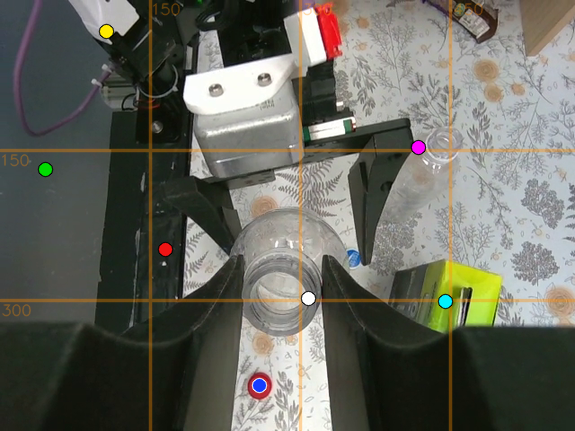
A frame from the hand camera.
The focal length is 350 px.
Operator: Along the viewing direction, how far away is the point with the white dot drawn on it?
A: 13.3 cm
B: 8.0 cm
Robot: A: 13.3 cm
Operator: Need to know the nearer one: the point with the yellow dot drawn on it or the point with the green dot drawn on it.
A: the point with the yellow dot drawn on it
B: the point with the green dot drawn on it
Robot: A: the point with the yellow dot drawn on it
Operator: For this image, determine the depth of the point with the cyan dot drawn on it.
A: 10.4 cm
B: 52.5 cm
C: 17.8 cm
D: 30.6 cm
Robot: D: 30.6 cm
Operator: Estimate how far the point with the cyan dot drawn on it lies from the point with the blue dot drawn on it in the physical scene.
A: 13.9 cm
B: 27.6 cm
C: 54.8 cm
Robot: B: 27.6 cm
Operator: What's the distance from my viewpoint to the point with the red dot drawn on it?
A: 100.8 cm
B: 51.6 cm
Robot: B: 51.6 cm
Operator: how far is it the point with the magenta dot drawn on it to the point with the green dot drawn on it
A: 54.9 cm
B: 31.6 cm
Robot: A: 54.9 cm
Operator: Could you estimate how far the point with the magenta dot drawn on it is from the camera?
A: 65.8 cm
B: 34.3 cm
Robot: B: 34.3 cm
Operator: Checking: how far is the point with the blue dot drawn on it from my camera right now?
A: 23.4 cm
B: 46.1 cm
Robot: B: 46.1 cm
